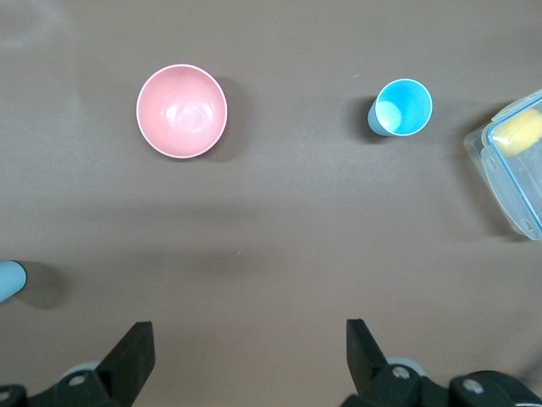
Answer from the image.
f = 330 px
(1) Please tell me the depth of pixel [447, 328] as seen from the camera. Give it in inches. Use a full sentence.
Solution: The estimated depth of pixel [447, 328] from the camera is 21.6 inches.
(2) Find the distance between pixel [406, 192] and the camera. Give it in inches. Use a full sentence.
Solution: The scene depth at pixel [406, 192] is 20.9 inches.
(3) Checking: how far is pixel [62, 274] from my camera right now? Give it in inches. Use a full sentence.
Solution: The estimated depth of pixel [62, 274] from the camera is 21.9 inches.
(4) I'm trying to figure out if pixel [515, 131] or pixel [312, 316] is closer to the camera. Which? Use a full sentence.
Solution: Out of pixel [515, 131] and pixel [312, 316], closest to the camera is pixel [515, 131].
